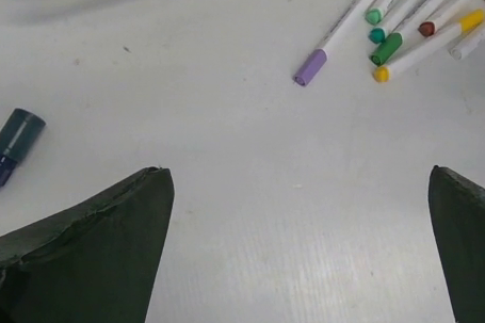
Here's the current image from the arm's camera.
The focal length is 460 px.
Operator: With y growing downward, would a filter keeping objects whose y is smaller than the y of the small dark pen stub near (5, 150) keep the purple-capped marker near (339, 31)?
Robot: yes
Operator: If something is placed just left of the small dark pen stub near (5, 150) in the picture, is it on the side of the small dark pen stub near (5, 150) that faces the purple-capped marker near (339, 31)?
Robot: no
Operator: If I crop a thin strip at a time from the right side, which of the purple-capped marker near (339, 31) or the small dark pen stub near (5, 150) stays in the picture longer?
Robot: the small dark pen stub
